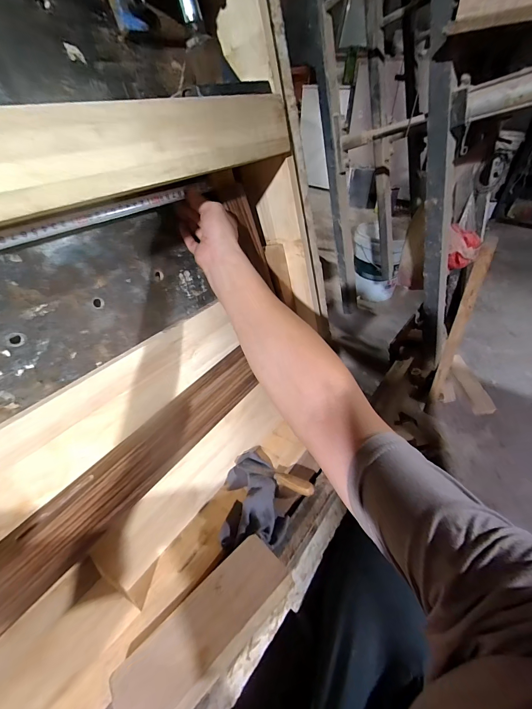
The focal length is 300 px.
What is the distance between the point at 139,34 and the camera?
15.42 inches

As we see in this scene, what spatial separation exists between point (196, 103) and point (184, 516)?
63.4 centimetres

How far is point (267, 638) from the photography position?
1.567 ft

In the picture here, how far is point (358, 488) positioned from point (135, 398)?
341 mm

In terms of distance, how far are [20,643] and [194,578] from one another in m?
0.224

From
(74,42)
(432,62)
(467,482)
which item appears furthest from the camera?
(467,482)

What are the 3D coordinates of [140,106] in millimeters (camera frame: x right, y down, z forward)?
(-121, -240, 290)

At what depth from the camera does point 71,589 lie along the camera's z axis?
405 mm

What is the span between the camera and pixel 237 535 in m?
0.530

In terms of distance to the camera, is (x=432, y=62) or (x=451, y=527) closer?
(x=451, y=527)

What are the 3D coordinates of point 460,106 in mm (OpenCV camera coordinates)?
(385, -491, 593)

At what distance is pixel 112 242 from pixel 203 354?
220 millimetres

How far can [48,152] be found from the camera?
250 millimetres

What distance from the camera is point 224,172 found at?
475 mm

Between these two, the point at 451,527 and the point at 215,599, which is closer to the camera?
the point at 451,527

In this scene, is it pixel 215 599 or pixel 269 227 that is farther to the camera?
pixel 269 227

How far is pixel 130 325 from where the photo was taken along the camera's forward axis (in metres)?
0.443

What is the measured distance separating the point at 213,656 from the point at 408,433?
93.4cm

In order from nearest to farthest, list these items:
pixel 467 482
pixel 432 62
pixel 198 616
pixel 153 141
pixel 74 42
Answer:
1. pixel 153 141
2. pixel 74 42
3. pixel 198 616
4. pixel 432 62
5. pixel 467 482

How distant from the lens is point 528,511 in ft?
3.322

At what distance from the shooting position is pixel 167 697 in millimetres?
366

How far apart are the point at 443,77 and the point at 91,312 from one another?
766 mm

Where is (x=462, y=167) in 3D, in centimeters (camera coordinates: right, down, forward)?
(57.0, -54.5, 87.2)
